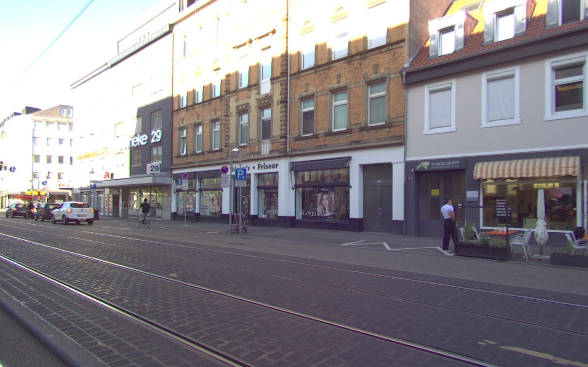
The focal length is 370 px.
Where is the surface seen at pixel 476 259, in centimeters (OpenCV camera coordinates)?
(519, 211, 1035)

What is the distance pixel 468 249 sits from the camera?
36.2ft

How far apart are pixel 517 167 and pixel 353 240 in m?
6.75

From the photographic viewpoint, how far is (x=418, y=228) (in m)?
16.9

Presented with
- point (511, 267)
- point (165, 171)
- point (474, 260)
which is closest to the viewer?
point (511, 267)

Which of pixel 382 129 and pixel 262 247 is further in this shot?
pixel 382 129

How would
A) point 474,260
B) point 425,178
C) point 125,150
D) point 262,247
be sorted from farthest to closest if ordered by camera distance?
point 125,150, point 425,178, point 262,247, point 474,260

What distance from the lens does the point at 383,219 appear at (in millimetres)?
18146

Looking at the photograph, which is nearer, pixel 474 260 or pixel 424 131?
pixel 474 260

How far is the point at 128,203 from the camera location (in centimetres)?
3701

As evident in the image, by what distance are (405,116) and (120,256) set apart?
1306 centimetres

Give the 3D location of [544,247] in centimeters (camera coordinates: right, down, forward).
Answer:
(878, 219, 1270)

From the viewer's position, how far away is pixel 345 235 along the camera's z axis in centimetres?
1738

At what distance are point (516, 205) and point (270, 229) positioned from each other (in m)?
13.1

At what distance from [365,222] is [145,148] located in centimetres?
2410

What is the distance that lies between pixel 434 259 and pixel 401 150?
7.88m

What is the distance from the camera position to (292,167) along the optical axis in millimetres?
21695

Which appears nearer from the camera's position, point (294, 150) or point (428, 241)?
point (428, 241)

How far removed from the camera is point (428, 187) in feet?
59.5

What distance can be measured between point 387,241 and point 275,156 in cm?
983

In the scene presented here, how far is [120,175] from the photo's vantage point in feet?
126

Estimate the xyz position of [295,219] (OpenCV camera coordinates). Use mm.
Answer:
(68, 2050, 21770)

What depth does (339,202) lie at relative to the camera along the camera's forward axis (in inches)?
872
